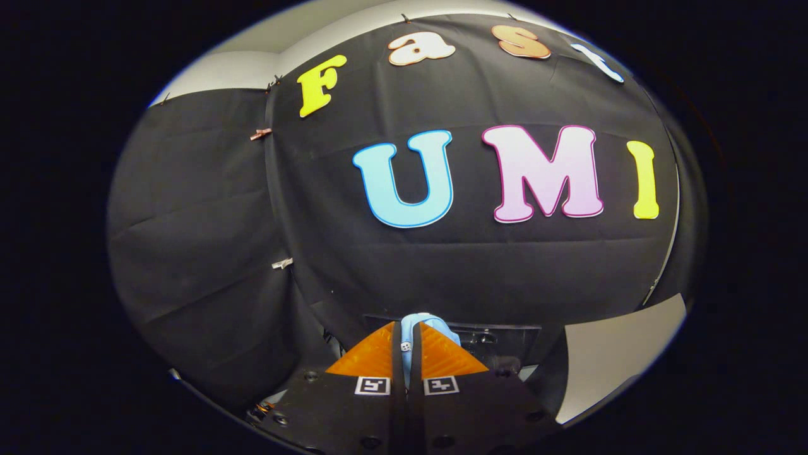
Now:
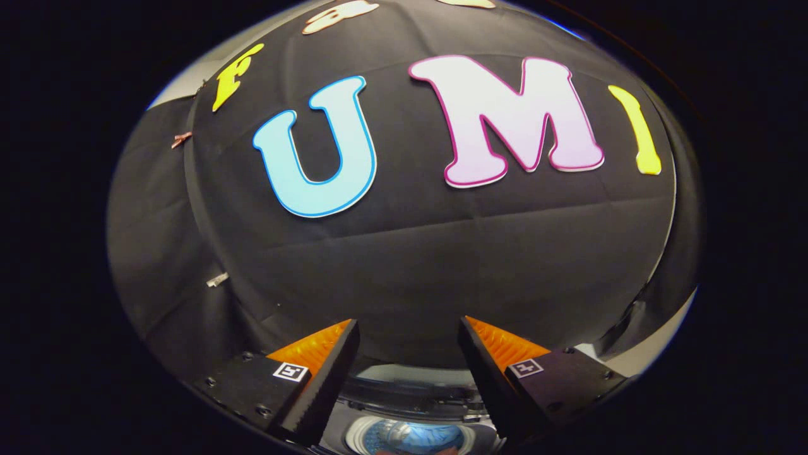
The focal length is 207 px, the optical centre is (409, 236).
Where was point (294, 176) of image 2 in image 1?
[389, 196]
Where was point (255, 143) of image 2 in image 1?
[355, 161]
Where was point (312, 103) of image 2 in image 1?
[410, 144]
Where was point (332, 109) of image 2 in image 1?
[426, 153]
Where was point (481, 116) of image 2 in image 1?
[523, 177]
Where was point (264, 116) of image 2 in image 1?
[365, 141]
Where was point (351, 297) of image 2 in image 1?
[410, 288]
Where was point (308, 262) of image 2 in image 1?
[384, 258]
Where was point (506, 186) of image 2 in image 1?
[531, 224]
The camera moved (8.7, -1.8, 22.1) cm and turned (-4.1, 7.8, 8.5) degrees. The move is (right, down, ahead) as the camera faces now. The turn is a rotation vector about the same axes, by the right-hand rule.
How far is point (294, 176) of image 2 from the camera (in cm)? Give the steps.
In image 1: (389, 196)
Lens distortion: too large to triangulate
Depth ≈ 41.2 cm
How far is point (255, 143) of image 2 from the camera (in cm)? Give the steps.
In image 1: (355, 161)
Lens distortion: too large to triangulate
Depth ≈ 38.6 cm
